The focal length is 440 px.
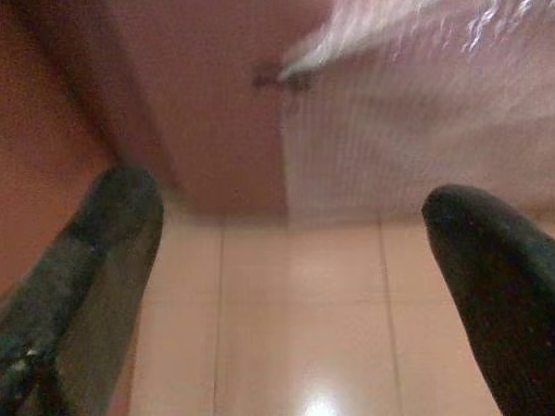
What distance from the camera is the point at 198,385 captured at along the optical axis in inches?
26.12

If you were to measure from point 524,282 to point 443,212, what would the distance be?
0.03 m

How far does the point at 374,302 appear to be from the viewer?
69.4cm

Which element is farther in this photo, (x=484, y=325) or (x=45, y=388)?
(x=484, y=325)

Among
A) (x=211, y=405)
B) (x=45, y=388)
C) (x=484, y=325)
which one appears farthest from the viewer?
(x=211, y=405)

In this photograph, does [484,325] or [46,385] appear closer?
[46,385]

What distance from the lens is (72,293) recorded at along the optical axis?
61 mm

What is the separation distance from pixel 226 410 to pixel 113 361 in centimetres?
63.5

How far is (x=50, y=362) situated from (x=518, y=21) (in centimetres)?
35.5

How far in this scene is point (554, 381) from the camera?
0.208 feet

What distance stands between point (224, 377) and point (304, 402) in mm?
125

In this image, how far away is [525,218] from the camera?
7.6 centimetres

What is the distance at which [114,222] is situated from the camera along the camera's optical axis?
77 mm

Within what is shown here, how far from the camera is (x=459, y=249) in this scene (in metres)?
0.09

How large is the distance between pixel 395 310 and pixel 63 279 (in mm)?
676

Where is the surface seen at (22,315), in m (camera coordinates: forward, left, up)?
(0.057, 0.034, -0.014)

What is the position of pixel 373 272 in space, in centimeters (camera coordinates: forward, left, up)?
(70.7, -15.4, -10.3)

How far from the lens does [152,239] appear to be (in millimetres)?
94

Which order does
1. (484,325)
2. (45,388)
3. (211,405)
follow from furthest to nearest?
1. (211,405)
2. (484,325)
3. (45,388)

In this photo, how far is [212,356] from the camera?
0.68 m

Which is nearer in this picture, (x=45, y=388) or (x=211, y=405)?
(x=45, y=388)

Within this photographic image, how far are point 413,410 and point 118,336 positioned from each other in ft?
2.15

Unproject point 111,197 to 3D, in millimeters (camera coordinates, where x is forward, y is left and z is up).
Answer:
(83, 32, 2)
